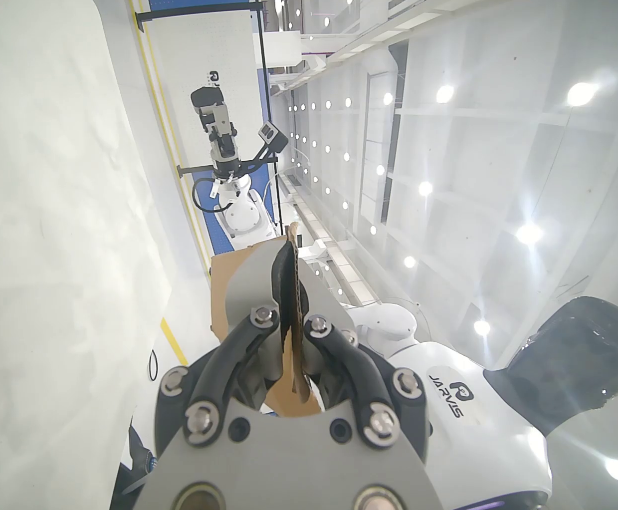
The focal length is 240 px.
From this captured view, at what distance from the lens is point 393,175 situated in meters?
5.336

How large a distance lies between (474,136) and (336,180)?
404.8 centimetres

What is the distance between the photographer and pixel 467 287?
13.781 feet

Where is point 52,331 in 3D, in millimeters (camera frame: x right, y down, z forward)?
(-281, 84, 224)

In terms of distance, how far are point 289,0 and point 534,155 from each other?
614.4cm

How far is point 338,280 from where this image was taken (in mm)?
6787

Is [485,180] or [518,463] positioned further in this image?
[485,180]

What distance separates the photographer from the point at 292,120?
7760 millimetres

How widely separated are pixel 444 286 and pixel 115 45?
18.045 ft

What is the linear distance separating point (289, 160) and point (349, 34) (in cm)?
396.9

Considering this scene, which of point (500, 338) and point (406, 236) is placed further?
point (406, 236)

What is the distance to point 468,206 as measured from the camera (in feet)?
13.028

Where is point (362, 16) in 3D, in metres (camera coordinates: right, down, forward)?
(1.011, -4.453, 4.361)

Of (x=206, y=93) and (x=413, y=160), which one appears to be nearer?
(x=206, y=93)

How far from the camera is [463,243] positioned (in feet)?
13.713

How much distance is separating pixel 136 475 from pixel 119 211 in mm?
780

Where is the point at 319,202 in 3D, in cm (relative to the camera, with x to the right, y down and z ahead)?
(36.7, -178.7, 823.5)

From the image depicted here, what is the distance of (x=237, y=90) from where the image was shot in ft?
8.118

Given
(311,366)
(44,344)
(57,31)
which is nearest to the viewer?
(311,366)

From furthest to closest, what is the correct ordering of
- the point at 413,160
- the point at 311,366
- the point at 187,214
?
the point at 413,160 > the point at 187,214 > the point at 311,366

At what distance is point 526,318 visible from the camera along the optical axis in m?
3.466

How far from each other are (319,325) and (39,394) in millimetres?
310

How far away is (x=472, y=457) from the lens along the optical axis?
0.308 metres
